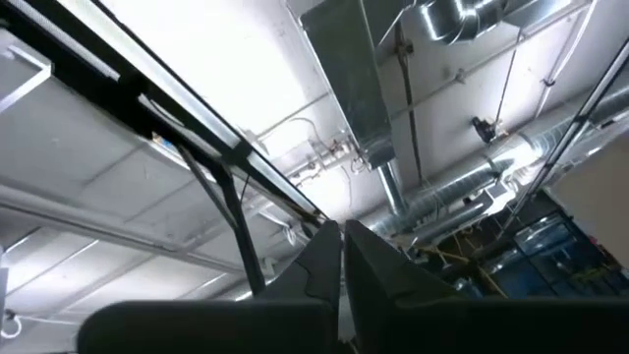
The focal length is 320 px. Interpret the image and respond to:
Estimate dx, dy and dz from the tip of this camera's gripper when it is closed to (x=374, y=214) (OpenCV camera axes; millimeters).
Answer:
(944, 531, 4731)

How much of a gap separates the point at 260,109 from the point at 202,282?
2.90m

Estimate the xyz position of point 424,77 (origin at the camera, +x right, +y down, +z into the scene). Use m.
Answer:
(1.095, -0.991, 3.099)

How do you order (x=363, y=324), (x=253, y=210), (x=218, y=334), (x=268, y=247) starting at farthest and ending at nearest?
(x=268, y=247) → (x=253, y=210) → (x=363, y=324) → (x=218, y=334)

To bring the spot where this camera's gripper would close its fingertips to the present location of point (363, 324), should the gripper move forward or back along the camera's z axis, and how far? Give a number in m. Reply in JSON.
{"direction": "back", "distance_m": 0.030}

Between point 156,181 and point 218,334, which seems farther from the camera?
point 156,181

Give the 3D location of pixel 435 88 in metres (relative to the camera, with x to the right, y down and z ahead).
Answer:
(1.287, -0.931, 3.297)

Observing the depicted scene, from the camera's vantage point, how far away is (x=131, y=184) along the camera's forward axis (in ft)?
8.63

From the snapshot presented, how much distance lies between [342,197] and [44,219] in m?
2.97

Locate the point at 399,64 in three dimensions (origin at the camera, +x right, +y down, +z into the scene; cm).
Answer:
(77.9, -101.7, 282.6)

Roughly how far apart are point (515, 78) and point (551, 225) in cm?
374.4

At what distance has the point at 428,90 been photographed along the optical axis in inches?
129.05

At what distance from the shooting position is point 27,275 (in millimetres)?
2997

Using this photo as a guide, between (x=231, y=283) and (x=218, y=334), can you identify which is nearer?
(x=218, y=334)

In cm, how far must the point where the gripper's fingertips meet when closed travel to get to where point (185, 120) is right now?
145.4

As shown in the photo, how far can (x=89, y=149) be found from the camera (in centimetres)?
223.6

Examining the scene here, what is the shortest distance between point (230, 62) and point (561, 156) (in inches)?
191.06

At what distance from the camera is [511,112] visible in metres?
4.25

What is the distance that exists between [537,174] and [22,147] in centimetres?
629.0

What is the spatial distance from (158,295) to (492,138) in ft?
16.10

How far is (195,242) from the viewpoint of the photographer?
351.8cm

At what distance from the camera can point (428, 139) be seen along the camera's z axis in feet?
13.19

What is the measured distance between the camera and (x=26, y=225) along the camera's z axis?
8.411ft

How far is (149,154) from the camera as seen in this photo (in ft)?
8.12

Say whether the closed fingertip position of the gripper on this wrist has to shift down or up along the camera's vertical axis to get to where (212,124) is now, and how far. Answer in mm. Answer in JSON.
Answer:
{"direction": "up", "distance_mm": 278}

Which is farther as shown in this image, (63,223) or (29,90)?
(63,223)

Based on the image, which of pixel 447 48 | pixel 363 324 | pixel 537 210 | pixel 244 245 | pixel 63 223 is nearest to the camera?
pixel 363 324
